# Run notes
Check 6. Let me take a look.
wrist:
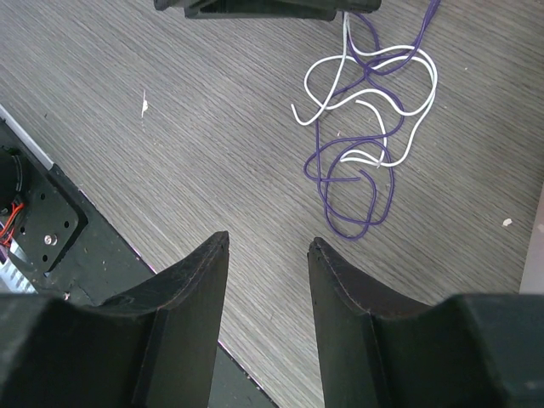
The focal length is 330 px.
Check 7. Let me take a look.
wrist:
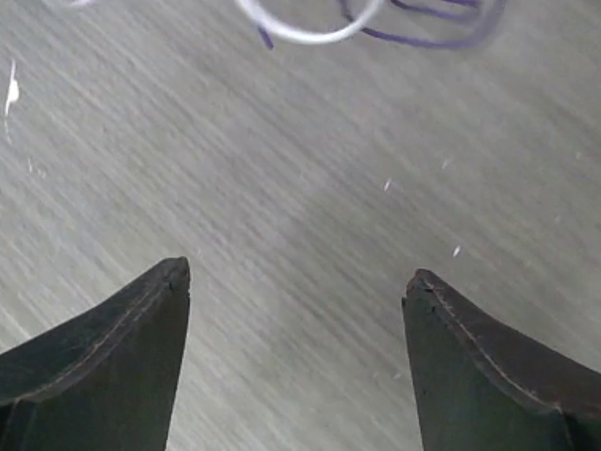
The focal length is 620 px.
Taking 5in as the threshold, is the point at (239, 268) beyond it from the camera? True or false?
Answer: true
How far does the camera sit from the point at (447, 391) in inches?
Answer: 4.3
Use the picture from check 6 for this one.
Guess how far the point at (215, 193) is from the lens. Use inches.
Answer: 10.0
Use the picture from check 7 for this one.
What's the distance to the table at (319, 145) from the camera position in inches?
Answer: 9.2
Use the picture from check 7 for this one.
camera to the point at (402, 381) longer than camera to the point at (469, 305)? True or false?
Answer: true
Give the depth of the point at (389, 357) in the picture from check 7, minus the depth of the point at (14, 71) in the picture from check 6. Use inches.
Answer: -4.5
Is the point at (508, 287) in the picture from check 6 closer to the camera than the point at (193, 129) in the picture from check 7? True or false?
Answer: true
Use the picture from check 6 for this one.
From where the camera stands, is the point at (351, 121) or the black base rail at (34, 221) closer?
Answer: point at (351, 121)
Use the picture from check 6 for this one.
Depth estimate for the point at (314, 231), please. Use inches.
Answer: 9.0
